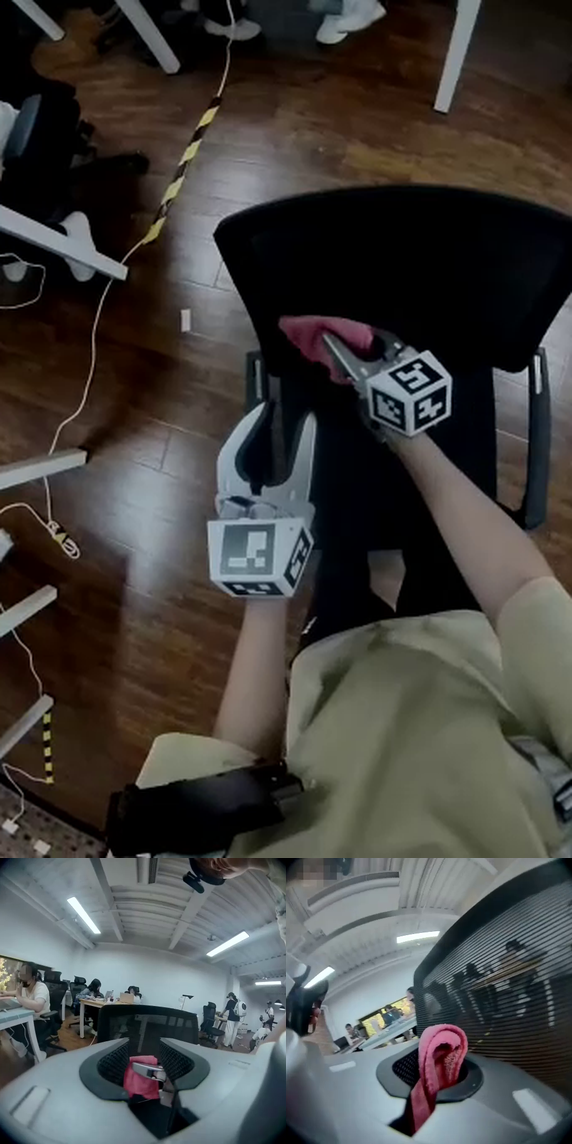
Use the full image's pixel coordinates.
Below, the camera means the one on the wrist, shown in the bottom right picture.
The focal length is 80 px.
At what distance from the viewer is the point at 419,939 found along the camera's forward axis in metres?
2.653

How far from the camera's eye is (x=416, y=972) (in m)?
0.238

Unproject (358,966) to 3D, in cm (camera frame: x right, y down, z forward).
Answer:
(-243.1, -117.7, 232.5)

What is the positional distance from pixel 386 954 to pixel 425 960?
3239mm

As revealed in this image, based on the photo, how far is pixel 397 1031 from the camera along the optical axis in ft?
2.700

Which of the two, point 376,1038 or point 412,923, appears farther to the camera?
point 412,923

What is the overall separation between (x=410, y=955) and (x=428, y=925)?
114.2 cm

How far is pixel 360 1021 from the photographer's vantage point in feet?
8.446

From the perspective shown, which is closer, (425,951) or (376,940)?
(376,940)

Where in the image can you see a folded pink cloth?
(443,1051)

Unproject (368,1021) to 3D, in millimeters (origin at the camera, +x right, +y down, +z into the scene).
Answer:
(-2181, 748, 2697)

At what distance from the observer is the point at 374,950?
2.088m

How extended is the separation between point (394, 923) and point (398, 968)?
1.603 meters

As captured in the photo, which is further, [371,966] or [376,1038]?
[371,966]

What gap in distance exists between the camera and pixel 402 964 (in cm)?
304.0

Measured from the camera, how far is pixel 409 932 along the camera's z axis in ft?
6.893

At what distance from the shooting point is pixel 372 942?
1802mm

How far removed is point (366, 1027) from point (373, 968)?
6.867 feet
